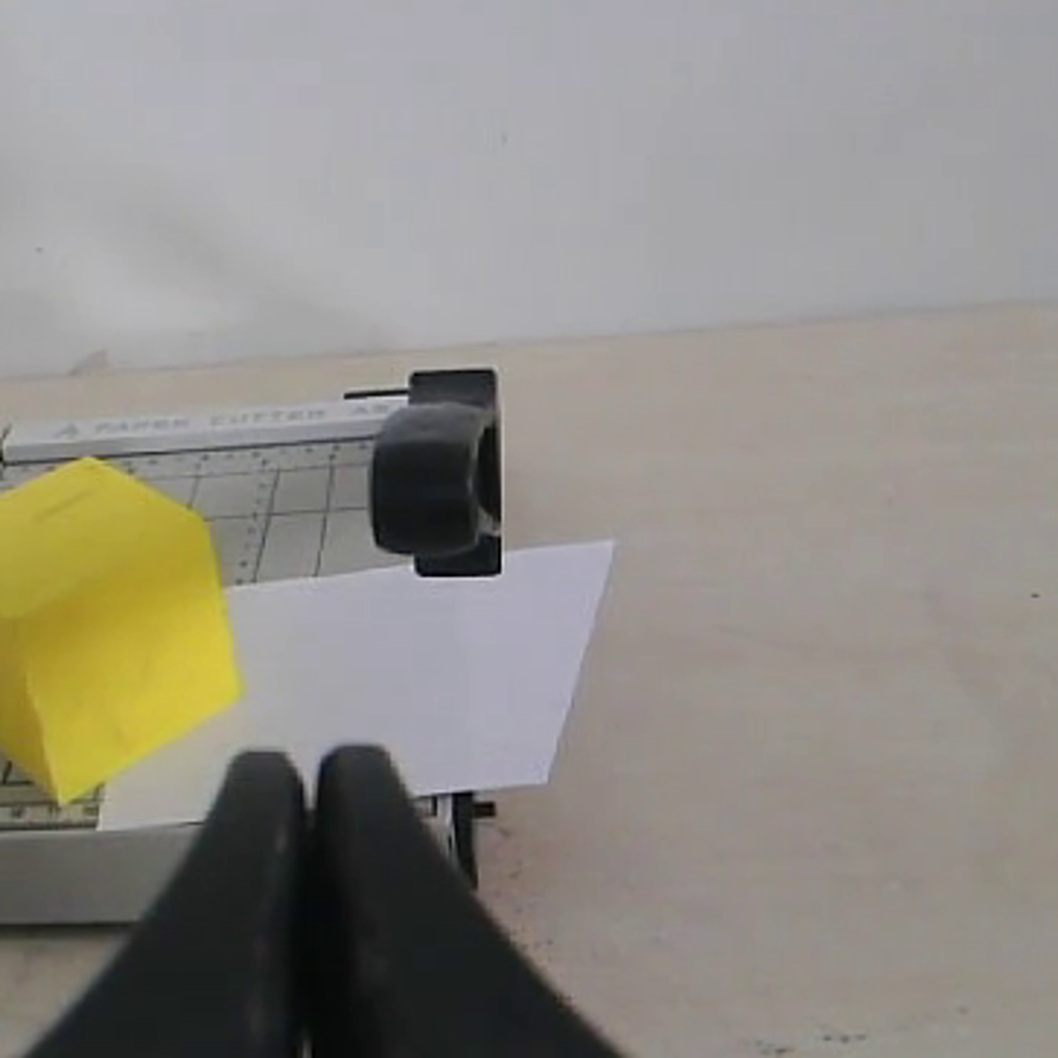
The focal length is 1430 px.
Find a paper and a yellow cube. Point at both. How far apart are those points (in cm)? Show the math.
Paper: at (453, 674), depth ≈ 40.8 cm
Yellow cube: at (71, 587), depth ≈ 36.2 cm
Gap in the image plane ≈ 10.5 cm
Depth gap = 40.8 − 36.2 = 4.6 cm
Distance = √(gap in the image plane² + depth gap²) = √(10.5² + 4.6²) = 11.5 cm
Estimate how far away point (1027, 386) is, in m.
0.591
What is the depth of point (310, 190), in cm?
66.3
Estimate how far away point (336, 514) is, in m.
0.495
